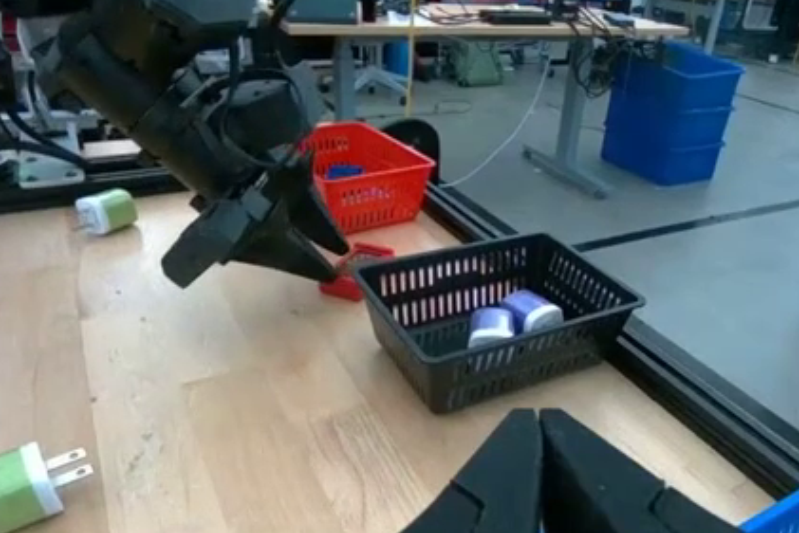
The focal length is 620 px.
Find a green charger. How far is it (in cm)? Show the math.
Pixel: (2, 492)
Edge pixels: (6, 452), (35, 522)
Size in the image = sqrt((35 - 6)^2 + (522 - 452)^2) = 76 px
True size: about 3.3 cm
Distance = focal length * true size / size in the image = 620 * 3.3 / 76 = 26.9 cm
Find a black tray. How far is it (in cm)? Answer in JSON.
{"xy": [427, 287], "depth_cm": 42.0}
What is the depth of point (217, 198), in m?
0.397
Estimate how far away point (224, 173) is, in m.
0.389
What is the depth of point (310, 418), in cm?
34.8
